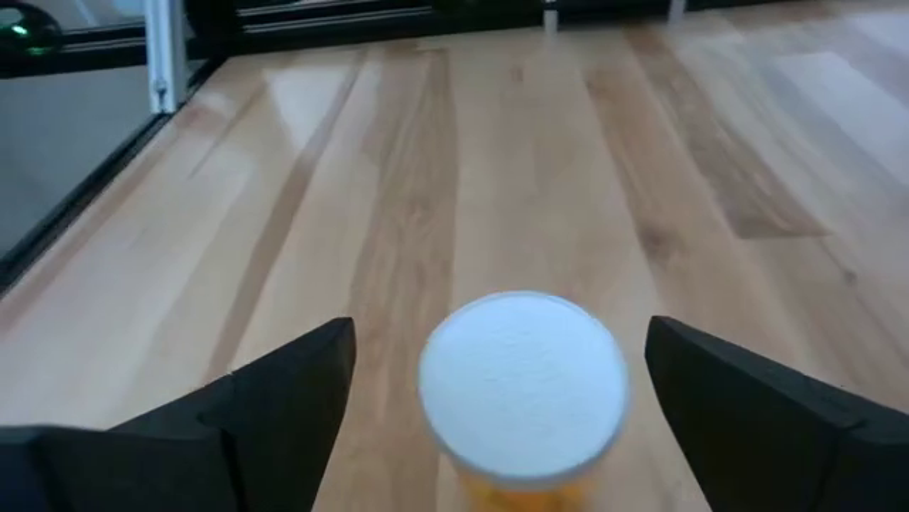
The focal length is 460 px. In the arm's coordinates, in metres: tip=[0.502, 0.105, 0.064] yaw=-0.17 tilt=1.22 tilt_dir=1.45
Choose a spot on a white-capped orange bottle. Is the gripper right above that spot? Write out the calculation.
White-capped orange bottle: pixel (521, 363)
Going straight down, the gripper lands at: (504, 335)
Offset right in the picture ≈ 0.003 m
Offset up in the picture ≈ -0.010 m
Picture right, in the arm's axes = (cos(yaw), sin(yaw)) = (cos(-0.17), sin(-0.17)) = (0.986, -0.169)
Picture up, in the arm's axes = (-sin(yaw), cos(yaw)) = (0.169, 0.986)
Move = offset right × picture right + offset up × picture up = 0.003 × (0.986, -0.169) + (-0.010) × (0.169, 0.986) = (0.001, -0.010) m
Target = tip + move = (0.502, 0.105) + (0.001, -0.010) = (0.503, 0.095) m
Length of the move = √(0.001² + (-0.010)²) = 0.010 m
Lined up (within 0.02 m)? 0.010 < 0.02, so yes
